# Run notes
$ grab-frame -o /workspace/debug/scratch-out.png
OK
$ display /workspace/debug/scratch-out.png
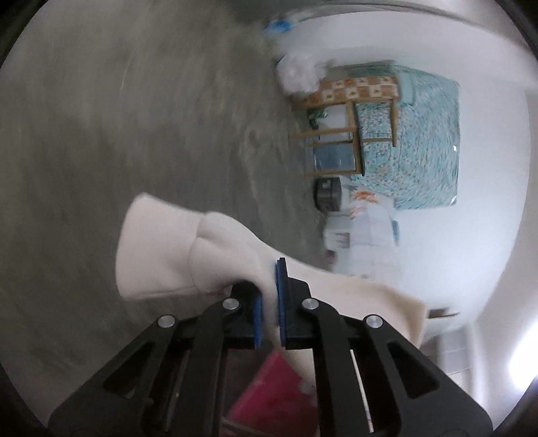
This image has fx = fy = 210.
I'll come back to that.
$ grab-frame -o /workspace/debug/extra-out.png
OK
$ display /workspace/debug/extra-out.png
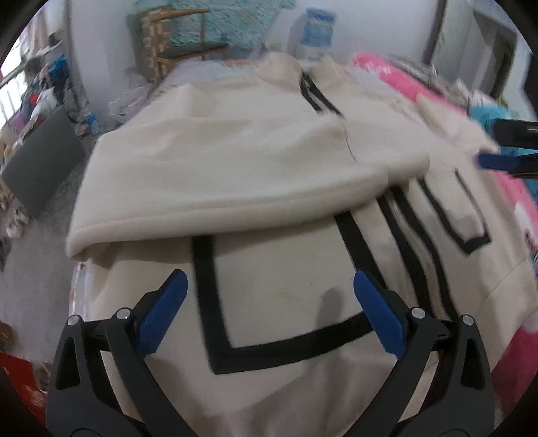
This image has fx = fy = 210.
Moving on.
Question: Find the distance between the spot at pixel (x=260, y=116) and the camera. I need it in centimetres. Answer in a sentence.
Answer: Seen from the camera, the spot at pixel (x=260, y=116) lies at a depth of 21.5cm.

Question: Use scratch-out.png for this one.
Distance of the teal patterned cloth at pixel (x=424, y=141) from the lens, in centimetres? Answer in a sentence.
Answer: The depth of the teal patterned cloth at pixel (x=424, y=141) is 139.8cm.

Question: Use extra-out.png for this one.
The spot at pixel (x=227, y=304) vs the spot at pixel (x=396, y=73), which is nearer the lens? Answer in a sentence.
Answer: Checking the spot at pixel (x=227, y=304) against the spot at pixel (x=396, y=73), the one with less depth is the spot at pixel (x=227, y=304).

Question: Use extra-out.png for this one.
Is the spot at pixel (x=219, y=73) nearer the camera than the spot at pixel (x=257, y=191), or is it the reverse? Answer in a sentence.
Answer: Comparing the spot at pixel (x=219, y=73) with the spot at pixel (x=257, y=191), the nearer to the camera is the spot at pixel (x=257, y=191).

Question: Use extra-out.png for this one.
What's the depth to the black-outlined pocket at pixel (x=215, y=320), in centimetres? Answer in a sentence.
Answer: The z-distance from the camera to the black-outlined pocket at pixel (x=215, y=320) is 10.3cm.

